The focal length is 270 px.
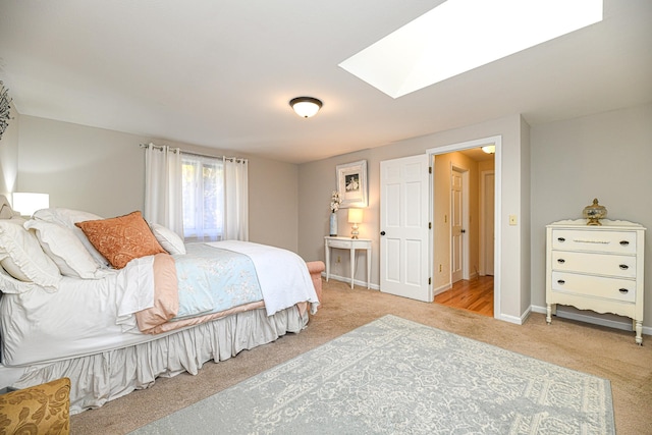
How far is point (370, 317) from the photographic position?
3.07m

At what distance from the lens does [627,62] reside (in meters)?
1.95

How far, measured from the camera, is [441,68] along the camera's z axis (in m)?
2.22

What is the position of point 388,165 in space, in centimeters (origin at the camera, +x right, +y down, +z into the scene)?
(94, -78, 409)

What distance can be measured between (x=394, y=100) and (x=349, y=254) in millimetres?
2775

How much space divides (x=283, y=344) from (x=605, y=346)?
9.28ft

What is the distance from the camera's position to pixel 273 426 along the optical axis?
1448 millimetres

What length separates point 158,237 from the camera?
248 cm

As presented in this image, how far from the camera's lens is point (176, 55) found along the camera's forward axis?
1902 mm

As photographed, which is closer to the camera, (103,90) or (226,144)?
(103,90)

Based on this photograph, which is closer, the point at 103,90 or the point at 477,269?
the point at 103,90

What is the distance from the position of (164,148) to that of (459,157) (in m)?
4.67

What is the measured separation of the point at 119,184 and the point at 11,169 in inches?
37.9

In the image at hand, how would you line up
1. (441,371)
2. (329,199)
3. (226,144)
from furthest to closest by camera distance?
(329,199), (226,144), (441,371)

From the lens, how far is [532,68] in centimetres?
203

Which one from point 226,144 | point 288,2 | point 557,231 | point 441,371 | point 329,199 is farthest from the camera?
point 329,199

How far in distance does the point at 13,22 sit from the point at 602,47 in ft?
11.9

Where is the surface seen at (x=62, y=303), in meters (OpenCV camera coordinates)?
(-1.48, 0.48, 1.53)

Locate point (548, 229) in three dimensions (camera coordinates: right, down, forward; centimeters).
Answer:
(238, 13, 292)

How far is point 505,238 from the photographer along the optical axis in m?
3.05

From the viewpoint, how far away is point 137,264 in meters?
1.85

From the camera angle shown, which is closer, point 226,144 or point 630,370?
point 630,370

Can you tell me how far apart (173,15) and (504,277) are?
3706 millimetres
